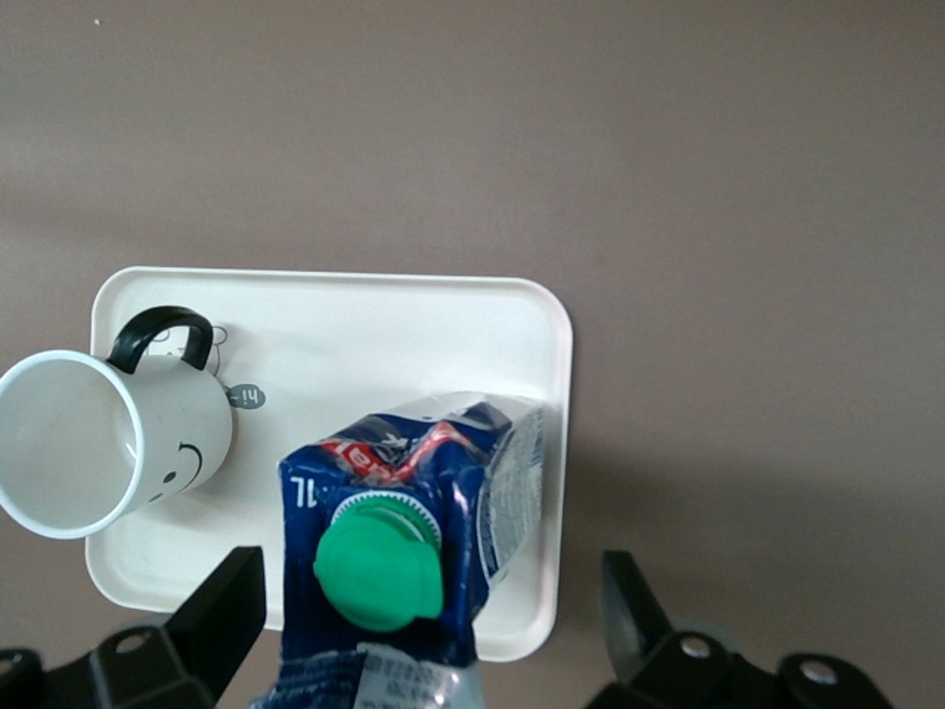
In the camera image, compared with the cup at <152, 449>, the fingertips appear lower.
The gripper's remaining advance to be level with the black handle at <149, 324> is 14.3 centimeters.
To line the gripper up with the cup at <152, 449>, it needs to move 15.0 centimeters to the left.
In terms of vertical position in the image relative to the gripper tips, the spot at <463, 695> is further down.
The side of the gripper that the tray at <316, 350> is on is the left.
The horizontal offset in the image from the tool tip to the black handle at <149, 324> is 15.9 centimeters to the left.
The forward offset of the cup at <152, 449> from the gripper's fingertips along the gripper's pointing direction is 12.3 centimeters.
